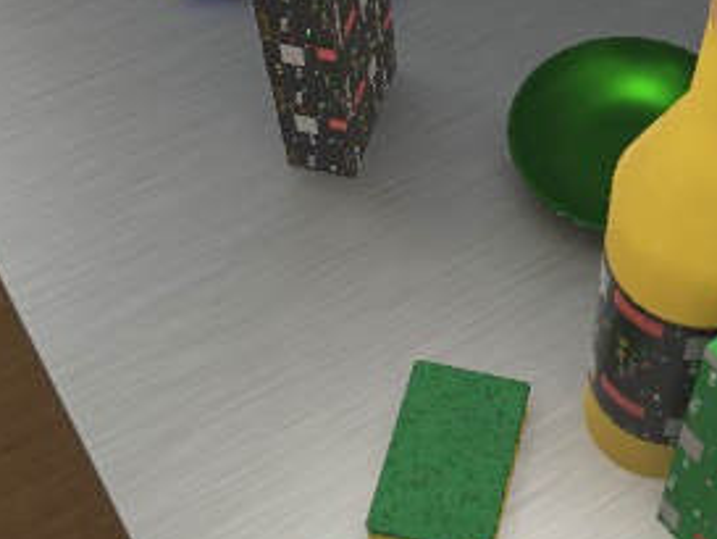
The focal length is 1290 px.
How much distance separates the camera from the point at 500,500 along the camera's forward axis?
58.9 centimetres

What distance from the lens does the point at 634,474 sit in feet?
2.02

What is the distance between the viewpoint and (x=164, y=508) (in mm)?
631

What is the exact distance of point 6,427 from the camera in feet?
5.21

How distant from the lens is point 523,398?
61.5 centimetres

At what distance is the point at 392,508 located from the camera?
592mm

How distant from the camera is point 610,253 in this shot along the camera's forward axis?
1.638 ft

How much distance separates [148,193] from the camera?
0.73 meters

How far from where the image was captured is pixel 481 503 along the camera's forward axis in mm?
589
